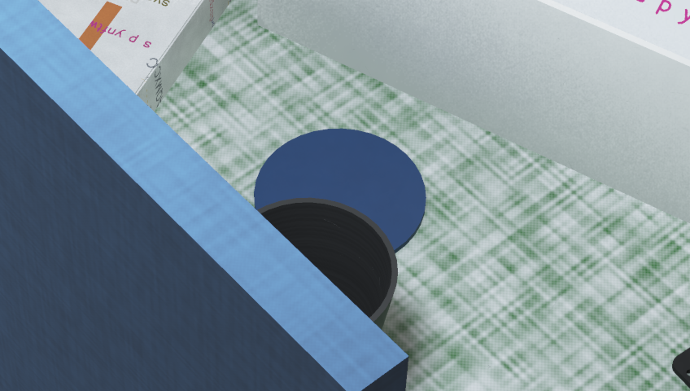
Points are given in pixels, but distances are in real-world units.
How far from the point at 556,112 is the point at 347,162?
0.121 meters

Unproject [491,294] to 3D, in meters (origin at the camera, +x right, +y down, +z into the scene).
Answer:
(0.080, 0.054, 1.121)

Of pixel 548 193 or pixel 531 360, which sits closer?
pixel 531 360

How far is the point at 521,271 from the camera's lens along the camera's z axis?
1.131 m

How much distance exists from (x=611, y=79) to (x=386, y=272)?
0.588 ft

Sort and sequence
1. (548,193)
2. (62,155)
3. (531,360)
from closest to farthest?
(62,155) < (531,360) < (548,193)

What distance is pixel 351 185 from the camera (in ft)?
3.806

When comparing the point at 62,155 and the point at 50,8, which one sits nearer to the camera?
the point at 62,155

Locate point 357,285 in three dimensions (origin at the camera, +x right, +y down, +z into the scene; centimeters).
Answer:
(0.7, 4.6, 105.9)

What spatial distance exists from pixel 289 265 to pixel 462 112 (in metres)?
0.634

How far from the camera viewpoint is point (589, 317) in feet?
3.655

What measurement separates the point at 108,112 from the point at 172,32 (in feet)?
1.942

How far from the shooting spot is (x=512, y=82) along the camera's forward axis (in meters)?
1.151

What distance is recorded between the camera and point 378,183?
3.810 feet

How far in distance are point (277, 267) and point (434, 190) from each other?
60.2 cm

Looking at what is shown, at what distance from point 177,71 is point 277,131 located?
0.072 metres

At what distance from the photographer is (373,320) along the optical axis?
99.1 centimetres

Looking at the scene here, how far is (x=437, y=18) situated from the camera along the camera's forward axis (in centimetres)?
114.6

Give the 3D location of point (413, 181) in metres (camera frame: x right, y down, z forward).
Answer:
(0.039, -0.008, 1.163)

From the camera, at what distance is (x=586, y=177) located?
1.173 meters

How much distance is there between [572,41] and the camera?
1.101 metres

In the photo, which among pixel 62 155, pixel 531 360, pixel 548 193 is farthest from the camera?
pixel 548 193
